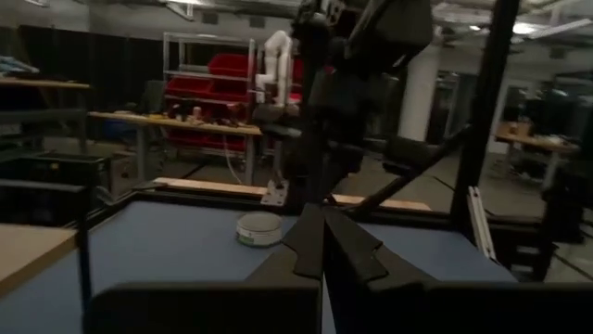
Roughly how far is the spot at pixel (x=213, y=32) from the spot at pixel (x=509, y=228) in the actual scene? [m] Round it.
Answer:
~4.11m
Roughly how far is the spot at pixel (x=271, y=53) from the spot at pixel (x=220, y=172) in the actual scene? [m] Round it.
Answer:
~1.65m
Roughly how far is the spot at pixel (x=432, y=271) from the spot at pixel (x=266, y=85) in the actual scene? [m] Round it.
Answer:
~2.45m
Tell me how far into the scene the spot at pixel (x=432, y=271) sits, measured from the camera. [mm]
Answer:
~495mm
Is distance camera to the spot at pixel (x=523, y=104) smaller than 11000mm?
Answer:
yes
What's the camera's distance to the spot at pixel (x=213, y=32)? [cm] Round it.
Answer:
~392cm
